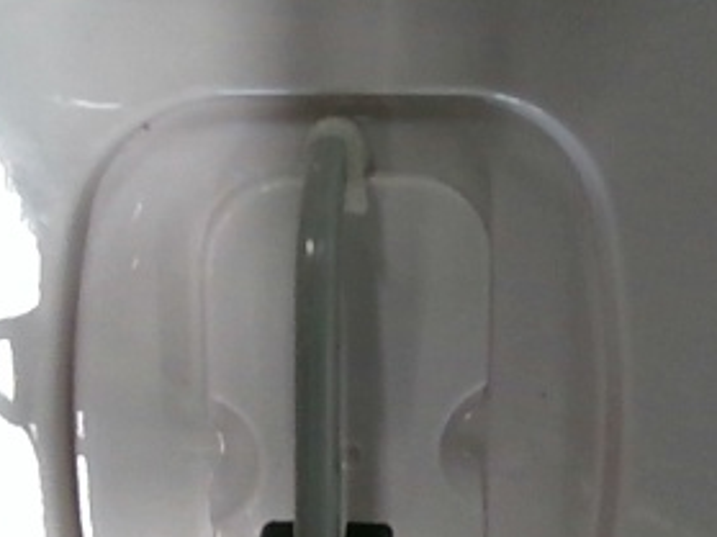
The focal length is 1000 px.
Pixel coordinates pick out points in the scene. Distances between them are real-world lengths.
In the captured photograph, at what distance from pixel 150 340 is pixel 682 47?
4.46 inches

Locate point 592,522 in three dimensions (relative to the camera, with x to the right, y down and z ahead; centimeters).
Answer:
(4.7, 5.1, 20.0)

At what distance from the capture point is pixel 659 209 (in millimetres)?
188

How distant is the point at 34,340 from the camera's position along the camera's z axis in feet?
0.61

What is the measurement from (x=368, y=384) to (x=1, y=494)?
0.07 m

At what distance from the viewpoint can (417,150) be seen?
7.24 inches

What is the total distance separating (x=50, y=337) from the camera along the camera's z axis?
0.19 meters

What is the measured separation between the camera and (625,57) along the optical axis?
181mm

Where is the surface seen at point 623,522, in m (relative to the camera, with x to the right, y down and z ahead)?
(0.053, 0.051, 0.201)

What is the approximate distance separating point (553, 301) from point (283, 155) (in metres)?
0.06

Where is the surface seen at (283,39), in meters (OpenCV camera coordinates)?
(-0.013, -0.041, 0.178)

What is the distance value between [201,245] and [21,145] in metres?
0.04

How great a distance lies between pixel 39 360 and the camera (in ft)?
0.62

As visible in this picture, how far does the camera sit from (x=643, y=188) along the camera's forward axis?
18.7 centimetres

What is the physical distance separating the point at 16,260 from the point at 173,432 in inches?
1.71

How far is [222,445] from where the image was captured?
19.3cm

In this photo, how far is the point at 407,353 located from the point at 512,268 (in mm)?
26

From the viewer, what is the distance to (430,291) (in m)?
0.19
